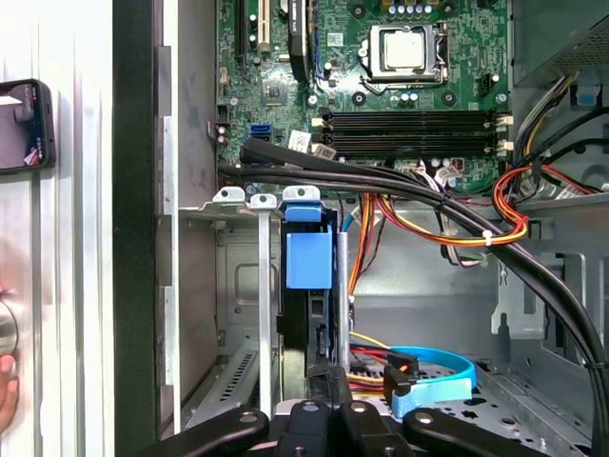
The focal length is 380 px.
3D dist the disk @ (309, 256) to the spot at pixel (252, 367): 5.6 in
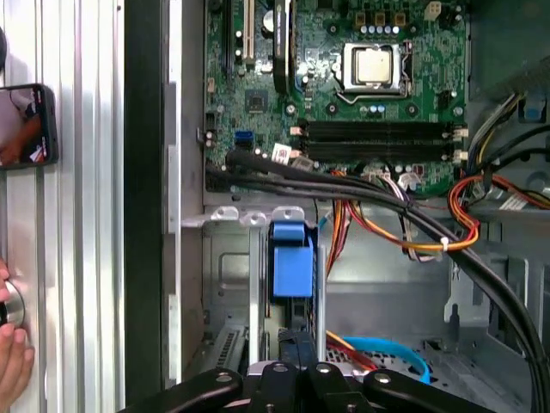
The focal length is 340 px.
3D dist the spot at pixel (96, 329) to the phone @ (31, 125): 8.4 in
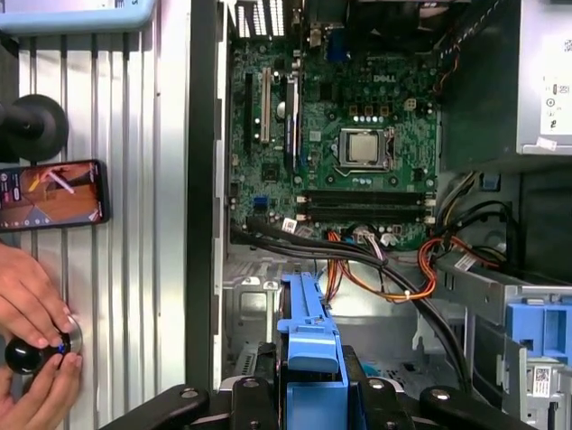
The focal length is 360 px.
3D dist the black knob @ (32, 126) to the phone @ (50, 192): 3.1 in
